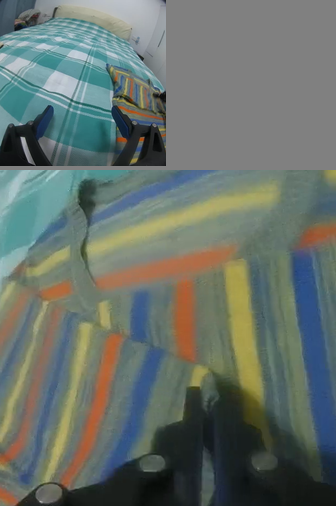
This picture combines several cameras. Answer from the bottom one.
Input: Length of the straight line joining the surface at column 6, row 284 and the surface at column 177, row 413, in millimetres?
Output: 232 mm
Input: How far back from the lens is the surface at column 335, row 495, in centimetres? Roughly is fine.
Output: 6 cm
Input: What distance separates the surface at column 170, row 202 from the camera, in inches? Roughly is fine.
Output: 6 in
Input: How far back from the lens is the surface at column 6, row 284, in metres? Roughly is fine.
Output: 0.27 m
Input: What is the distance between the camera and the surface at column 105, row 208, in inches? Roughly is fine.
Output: 7 in
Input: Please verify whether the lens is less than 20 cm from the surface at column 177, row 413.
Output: yep
